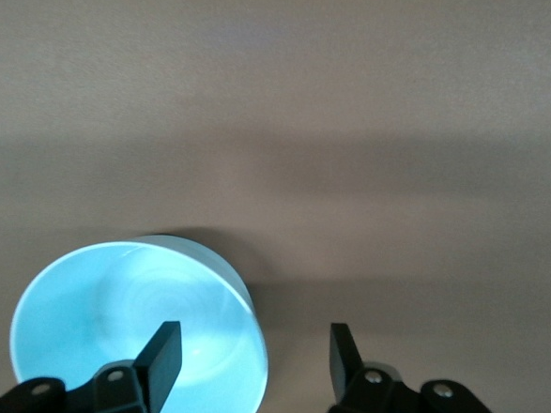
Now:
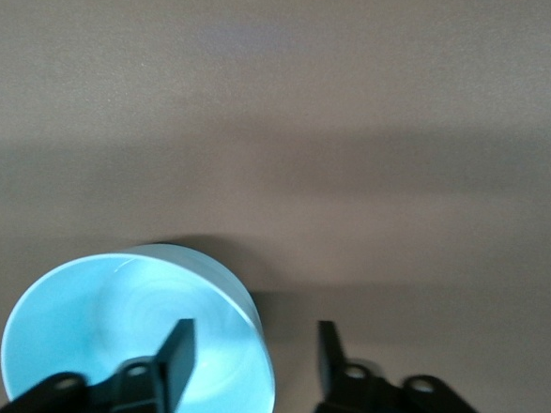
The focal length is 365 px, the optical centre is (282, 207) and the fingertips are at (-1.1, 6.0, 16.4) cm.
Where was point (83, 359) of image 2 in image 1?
[83, 344]
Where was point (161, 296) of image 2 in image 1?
[161, 284]
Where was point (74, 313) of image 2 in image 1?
[77, 300]
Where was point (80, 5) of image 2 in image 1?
[90, 9]
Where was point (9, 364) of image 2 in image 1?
[17, 350]
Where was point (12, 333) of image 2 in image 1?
[20, 320]
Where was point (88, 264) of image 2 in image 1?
[92, 253]
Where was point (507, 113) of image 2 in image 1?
[481, 121]
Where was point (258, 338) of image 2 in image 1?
[253, 326]
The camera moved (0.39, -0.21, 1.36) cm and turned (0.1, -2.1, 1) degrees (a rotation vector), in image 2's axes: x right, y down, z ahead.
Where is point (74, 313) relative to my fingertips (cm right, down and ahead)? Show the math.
Match in image 1: (77, 300)
Lens distortion: small
With the camera's turn undone = (77, 300) rotated by (-0.1, 2.1, -1) degrees = (96, 302)
Disparity in x = 96 - 74 = 22 px
Pixels from centre = 96 - 282 = -186 px
Depth = (focal length × move right - pixels from centre × move ahead) / disparity = (365 × 0.39 - (-186) × 1.36) / 22 = (142.35 - (-252.96)) / 22 = 395.31 / 22 = 18.0 cm
Right of the camera ≈ -10.4 cm
Down from the camera ≈ 5.3 cm
From the fingertips = (right, down, depth) - fingertips = (-10.4, 5.3, 18.0) - (-1.1, 6.0, 16.4) = (-9.3, -0.7, 1.6) cm
If I closed now, would that point be between the fingertips? no
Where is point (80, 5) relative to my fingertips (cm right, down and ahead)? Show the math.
Match in image 1: (90, 9)
Lens distortion: small
With the camera's turn undone = (90, 9) rotated by (-0.1, 2.1, -1) degrees = (104, 17)
Disparity in x = 104 - 80 = 24 px
Pixels from centre = 104 - 282 = -178 px
Depth = (focal length × move right - pixels from centre × move ahead) / disparity = (365 × 0.39 - (-178) × 1.36) / 24 = (142.35 - (-242.08)) / 24 = 384.43 / 24 = 16.0 cm
Right of the camera ≈ -9.0 cm
Down from the camera ≈ -9.0 cm
From the fingertips = (right, down, depth) - fingertips = (-9.0, -9.0, 16.0) - (-1.1, 6.0, 16.4) = (-7.9, -15.0, -0.4) cm
If I closed now, would that point be between the fingertips? no
